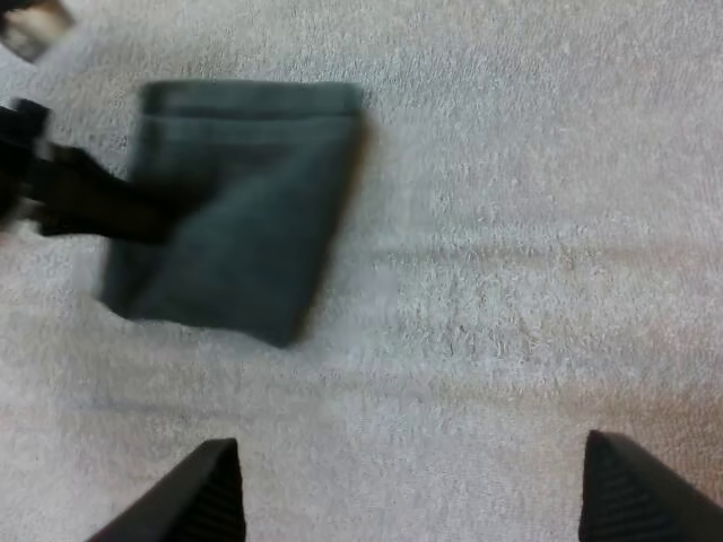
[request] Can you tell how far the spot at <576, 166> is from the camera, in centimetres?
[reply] 32.5 cm
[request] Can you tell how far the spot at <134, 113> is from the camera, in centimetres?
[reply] 45.7 cm
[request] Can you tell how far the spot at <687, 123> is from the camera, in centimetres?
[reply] 30.8 cm
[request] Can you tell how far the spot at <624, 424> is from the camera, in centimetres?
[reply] 29.7 cm
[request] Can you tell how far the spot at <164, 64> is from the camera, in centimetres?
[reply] 45.2 cm
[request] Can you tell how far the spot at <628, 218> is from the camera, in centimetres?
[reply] 31.1 cm
